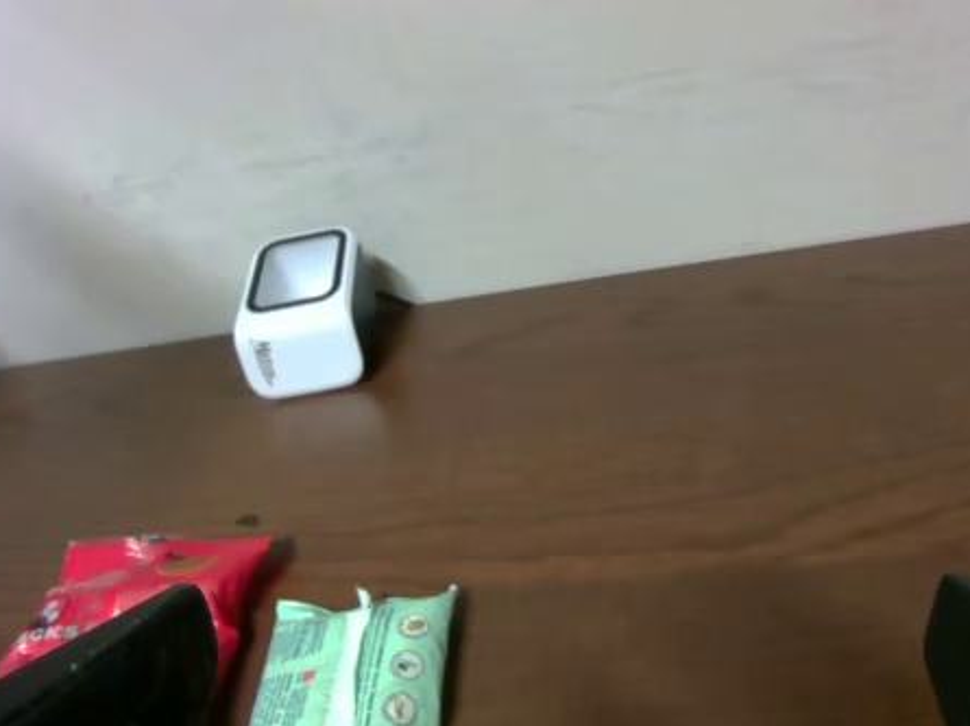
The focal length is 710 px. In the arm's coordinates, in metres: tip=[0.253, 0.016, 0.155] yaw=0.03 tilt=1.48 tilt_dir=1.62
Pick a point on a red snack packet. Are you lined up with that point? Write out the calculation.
Red snack packet: pixel (118, 572)
Where the gripper would land if it went straight down: below the image
Error right in the image: about -0.248 m
Error up in the image: about 0.189 m
Image right, in the arm's axes = (cos(yaw), sin(yaw)) = (cos(0.03), sin(0.03)) = (1.000, 0.030)
Image up, in the arm's axes = (-sin(yaw), cos(yaw)) = (-0.030, 1.000)
Move = error right * image right + error up * image up = -0.248 * (1.000, 0.030) + 0.189 * (-0.030, 1.000) = (-0.254, 0.182) m
Target = tip + move = (0.253, 0.016) + (-0.254, 0.182) = (-0.001, 0.198) m
Length of the move = sqrt((-0.254)^2 + 0.182^2) = 0.312 m
Lined up (within 0.02 m)? 0.312 >= 0.02, so no
